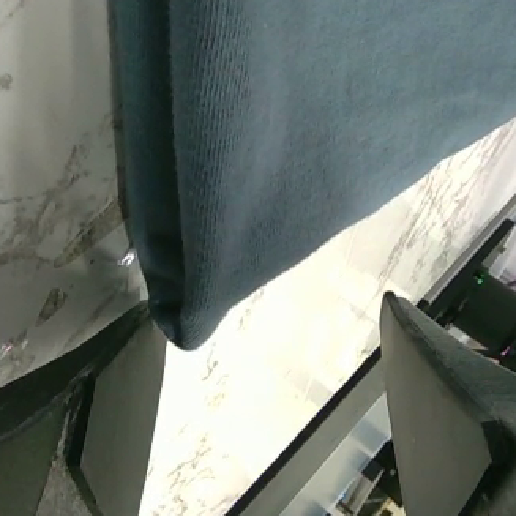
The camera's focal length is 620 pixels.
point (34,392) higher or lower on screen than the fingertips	lower
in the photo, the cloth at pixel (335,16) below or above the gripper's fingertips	above
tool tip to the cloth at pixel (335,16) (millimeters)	69
